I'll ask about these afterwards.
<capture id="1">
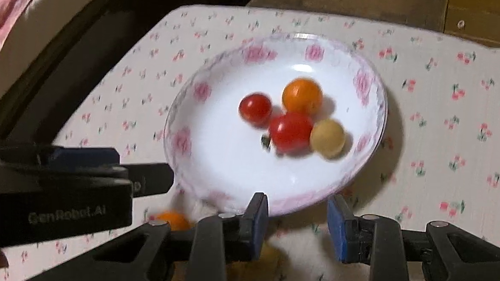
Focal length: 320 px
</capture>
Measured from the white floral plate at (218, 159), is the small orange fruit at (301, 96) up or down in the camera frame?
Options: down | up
up
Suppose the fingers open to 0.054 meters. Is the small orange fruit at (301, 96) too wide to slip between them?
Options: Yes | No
No
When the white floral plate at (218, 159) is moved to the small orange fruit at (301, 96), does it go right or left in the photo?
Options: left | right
right
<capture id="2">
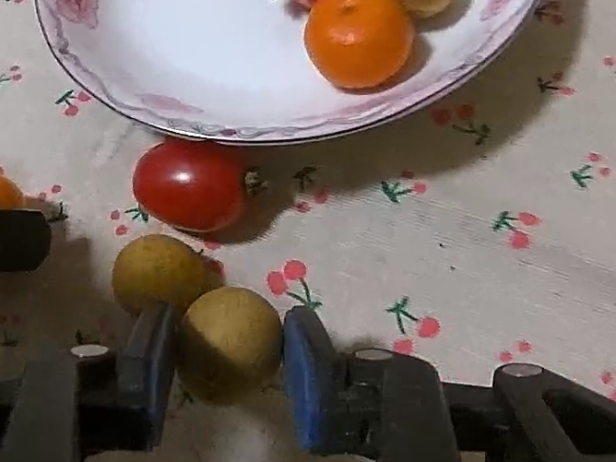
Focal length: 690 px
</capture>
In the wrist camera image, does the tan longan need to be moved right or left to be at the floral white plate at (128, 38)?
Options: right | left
left
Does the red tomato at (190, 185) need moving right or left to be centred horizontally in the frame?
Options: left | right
right
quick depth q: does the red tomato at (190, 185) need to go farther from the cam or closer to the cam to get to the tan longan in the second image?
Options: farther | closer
closer
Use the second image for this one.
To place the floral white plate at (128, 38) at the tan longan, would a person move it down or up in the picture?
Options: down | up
down
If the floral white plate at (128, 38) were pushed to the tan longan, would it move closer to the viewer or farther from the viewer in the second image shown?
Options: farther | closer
closer
